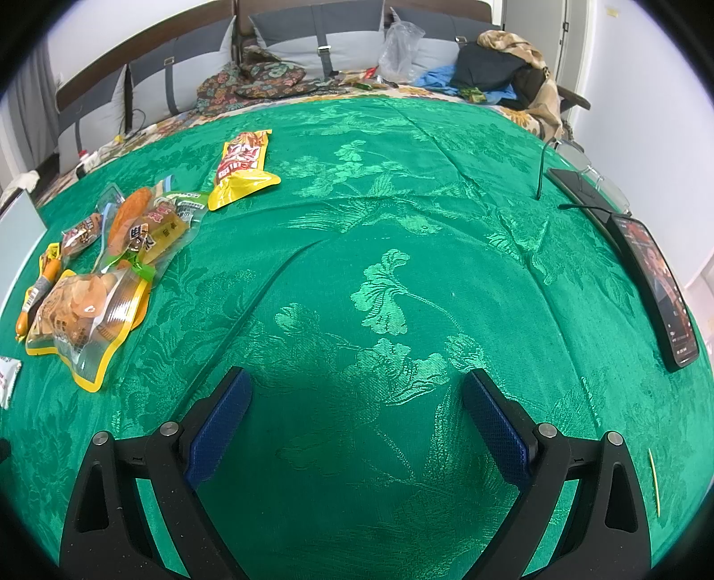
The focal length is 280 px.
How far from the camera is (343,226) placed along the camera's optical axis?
0.573ft

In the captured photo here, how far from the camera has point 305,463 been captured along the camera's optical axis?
94 millimetres

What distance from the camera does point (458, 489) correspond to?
85 millimetres

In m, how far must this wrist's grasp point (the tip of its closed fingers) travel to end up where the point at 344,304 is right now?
0.034

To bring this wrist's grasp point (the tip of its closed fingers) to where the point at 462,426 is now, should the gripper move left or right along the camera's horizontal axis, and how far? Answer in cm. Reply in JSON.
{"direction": "right", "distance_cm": 4.5}

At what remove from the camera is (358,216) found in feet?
0.595

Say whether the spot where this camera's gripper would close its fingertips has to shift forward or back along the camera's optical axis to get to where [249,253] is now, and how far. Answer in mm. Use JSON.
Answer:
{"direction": "forward", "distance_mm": 33}

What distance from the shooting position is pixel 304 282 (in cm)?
14.8

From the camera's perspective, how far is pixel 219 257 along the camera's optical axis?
162mm

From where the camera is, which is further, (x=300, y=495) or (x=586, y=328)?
(x=586, y=328)

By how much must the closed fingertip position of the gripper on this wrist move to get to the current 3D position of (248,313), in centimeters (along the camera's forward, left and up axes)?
(0.7, 5.5, 2.8)

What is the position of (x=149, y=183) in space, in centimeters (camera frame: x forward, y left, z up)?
(24.8, 25.0, 13.8)

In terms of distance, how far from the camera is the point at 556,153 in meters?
0.291

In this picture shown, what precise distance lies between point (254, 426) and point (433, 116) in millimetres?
435

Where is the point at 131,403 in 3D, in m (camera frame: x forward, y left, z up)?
(0.102, 0.117, -0.056)

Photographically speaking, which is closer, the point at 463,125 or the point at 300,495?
the point at 300,495

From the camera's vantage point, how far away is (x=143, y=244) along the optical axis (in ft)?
0.453

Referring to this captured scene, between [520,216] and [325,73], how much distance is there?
1.073 m

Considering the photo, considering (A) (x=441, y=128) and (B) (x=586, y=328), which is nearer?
(B) (x=586, y=328)

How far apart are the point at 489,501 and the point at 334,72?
119.0 cm

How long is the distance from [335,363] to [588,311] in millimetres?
162

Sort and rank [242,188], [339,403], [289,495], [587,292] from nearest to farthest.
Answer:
1. [289,495]
2. [339,403]
3. [587,292]
4. [242,188]

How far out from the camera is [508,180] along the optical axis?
221mm

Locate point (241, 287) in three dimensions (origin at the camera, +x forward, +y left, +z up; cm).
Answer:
(14.6, 6.3, 0.5)

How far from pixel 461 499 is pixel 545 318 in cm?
10.8

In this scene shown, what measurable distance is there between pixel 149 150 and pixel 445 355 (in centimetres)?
54.9

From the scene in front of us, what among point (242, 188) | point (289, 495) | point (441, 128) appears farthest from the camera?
point (441, 128)
